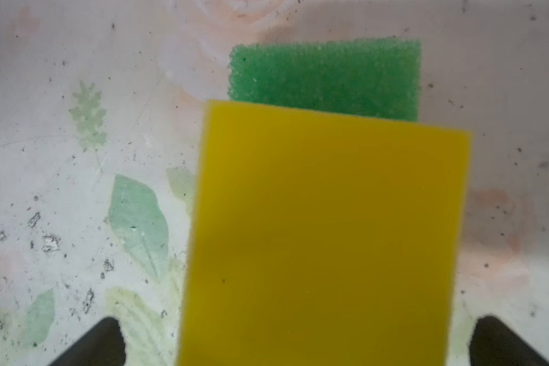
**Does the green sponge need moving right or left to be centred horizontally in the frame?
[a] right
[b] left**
b

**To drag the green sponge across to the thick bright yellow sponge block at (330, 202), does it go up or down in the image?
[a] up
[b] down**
b

